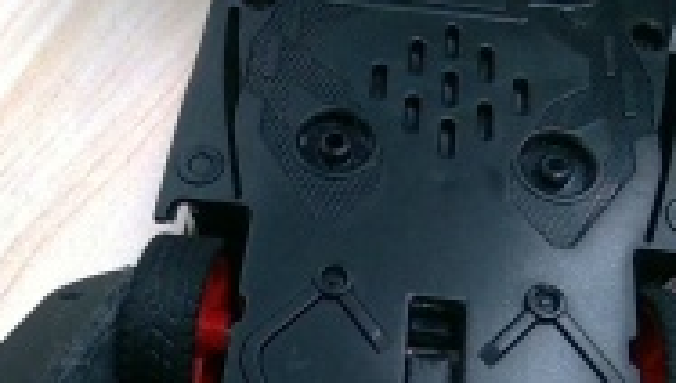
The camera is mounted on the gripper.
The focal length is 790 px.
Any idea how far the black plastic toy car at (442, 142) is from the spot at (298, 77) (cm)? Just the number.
1.8
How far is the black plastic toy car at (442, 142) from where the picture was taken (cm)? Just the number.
9.0
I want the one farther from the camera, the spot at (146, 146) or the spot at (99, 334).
spot at (146, 146)
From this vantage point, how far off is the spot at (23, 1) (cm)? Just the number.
16.6
